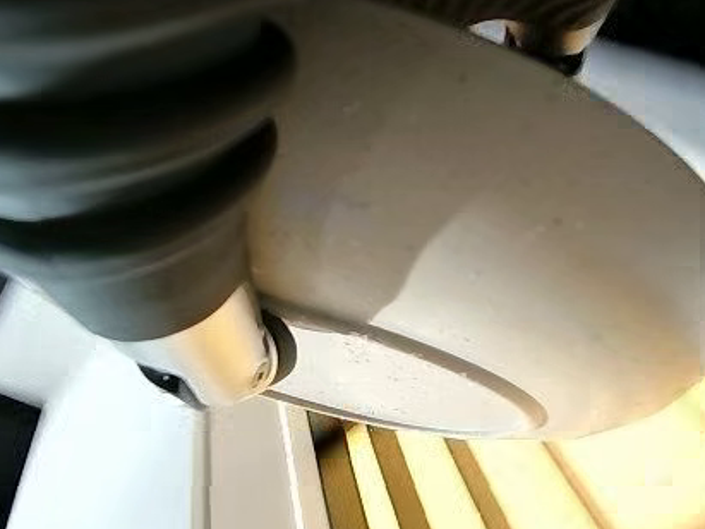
How far does the camera sit from the spot at [182, 344]? I need it in m.
=> about 0.085 m
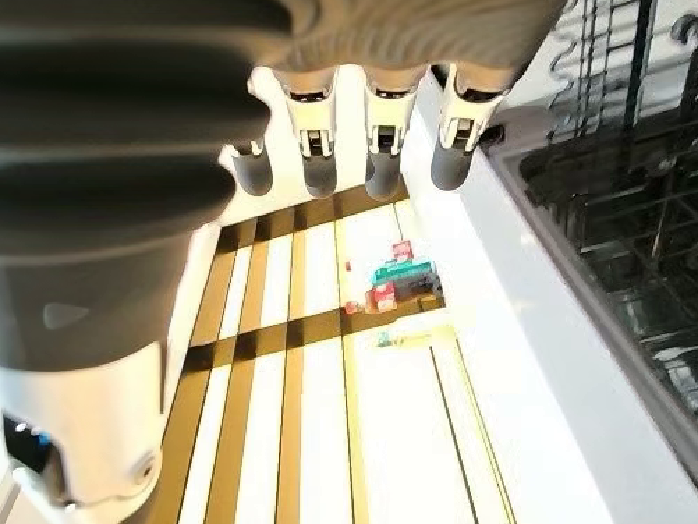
How far does the camera sit from the spot at [403, 262]? I need it in m.
=> about 1.055 m
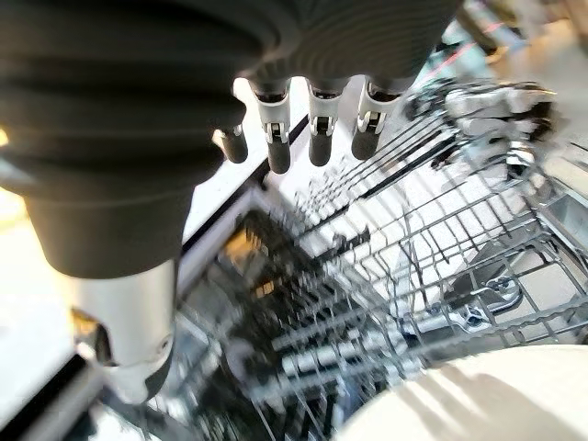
How far does the camera sit from the spot at [476, 396]? I need it in m.
=> about 0.181 m
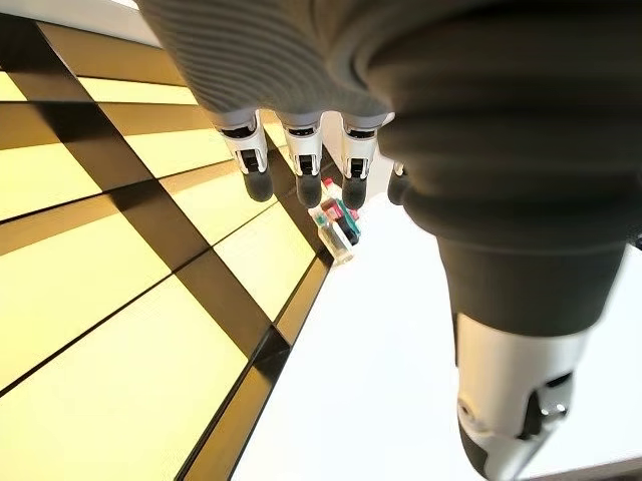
How far does the camera sit from the spot at [346, 188]? I need it in m.
=> about 0.202 m
